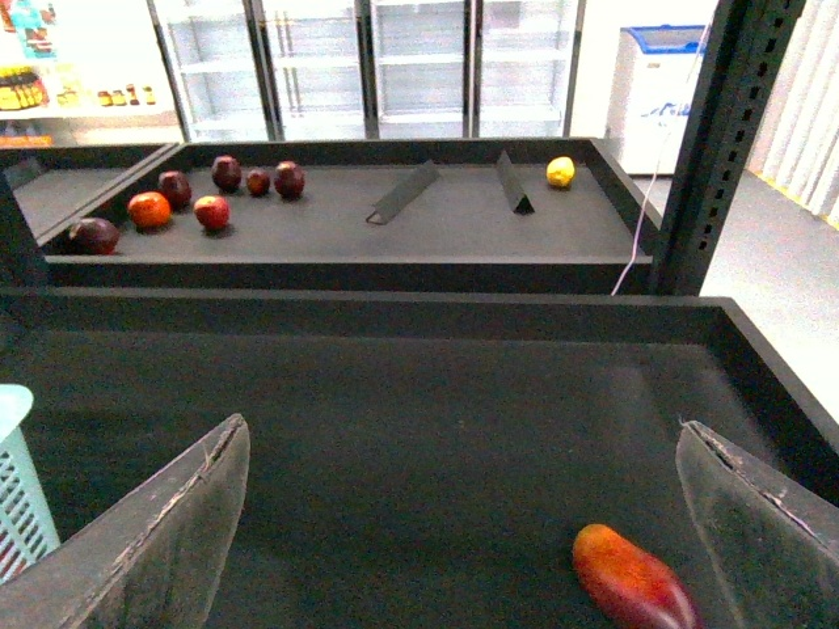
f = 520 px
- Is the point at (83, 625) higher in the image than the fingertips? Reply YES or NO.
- NO.
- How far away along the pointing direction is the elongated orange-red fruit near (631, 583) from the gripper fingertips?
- 7.5 inches.
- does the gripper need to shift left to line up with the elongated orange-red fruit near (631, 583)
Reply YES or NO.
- NO.
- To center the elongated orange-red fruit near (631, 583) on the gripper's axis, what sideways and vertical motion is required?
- 6.6 inches right and 13.3 inches down.
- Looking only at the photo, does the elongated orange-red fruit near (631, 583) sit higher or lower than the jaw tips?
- Lower.
